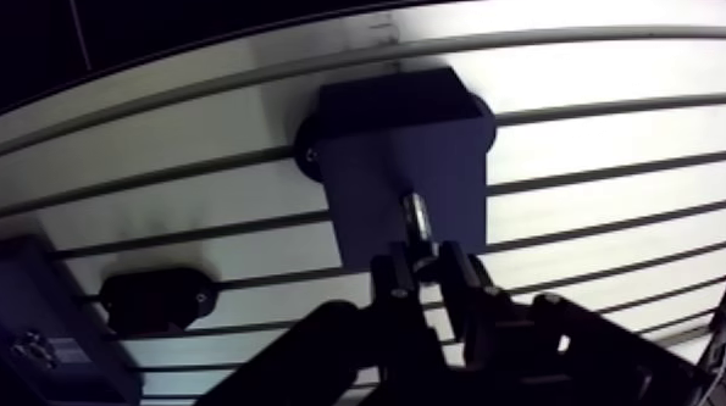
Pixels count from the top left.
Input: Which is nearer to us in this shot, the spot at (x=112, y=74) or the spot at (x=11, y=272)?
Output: the spot at (x=112, y=74)
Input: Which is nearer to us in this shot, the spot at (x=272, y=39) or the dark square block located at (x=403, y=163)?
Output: the dark square block located at (x=403, y=163)
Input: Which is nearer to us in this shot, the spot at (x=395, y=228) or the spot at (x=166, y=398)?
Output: the spot at (x=395, y=228)
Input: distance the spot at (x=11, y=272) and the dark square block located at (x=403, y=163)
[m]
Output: 0.348 m
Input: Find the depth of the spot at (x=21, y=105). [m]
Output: 0.246 m
